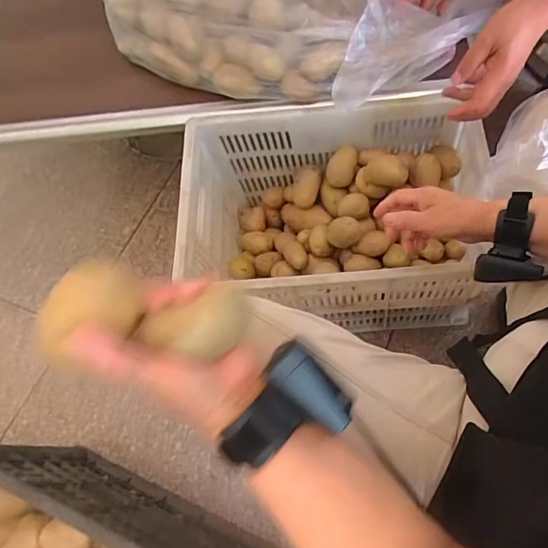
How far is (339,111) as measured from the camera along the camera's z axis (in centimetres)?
73.1

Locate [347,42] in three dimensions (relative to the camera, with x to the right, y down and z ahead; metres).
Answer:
(0.118, -0.347, 0.666)

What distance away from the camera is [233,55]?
734 mm

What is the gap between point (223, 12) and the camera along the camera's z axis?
739 millimetres

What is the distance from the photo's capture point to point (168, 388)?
0.288 metres

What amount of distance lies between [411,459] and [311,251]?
47.7 cm

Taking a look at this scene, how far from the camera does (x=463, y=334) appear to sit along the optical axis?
29.99 inches

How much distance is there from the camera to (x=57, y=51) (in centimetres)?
92.0

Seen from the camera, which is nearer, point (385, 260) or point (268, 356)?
point (268, 356)

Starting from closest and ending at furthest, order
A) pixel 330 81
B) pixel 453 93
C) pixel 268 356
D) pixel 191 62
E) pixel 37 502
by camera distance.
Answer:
pixel 268 356 < pixel 37 502 < pixel 453 93 < pixel 330 81 < pixel 191 62

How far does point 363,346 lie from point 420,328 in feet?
1.312

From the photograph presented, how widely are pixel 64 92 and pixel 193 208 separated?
16.06 inches

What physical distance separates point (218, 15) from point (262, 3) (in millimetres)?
78

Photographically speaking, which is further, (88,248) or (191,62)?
(88,248)

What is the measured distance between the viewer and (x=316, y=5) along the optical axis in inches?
29.04

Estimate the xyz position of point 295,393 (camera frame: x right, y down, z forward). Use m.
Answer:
(0.017, 0.082, 0.288)

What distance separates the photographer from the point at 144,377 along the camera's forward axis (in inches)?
11.08

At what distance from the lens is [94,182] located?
1160mm

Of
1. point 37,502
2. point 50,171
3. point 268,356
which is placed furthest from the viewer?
point 50,171

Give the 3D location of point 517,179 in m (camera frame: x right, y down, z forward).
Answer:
(0.280, -0.106, 0.458)

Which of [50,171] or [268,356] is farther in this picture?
[50,171]

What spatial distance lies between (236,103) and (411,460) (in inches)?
24.92

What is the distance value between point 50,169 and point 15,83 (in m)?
0.295
